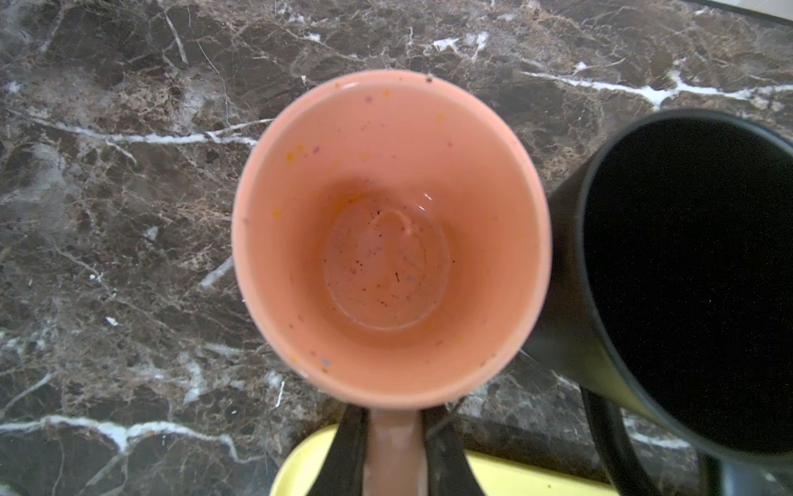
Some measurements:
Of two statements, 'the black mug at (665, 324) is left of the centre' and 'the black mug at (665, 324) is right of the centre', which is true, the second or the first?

the second

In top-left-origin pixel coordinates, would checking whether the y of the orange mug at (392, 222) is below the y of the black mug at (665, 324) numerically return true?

yes

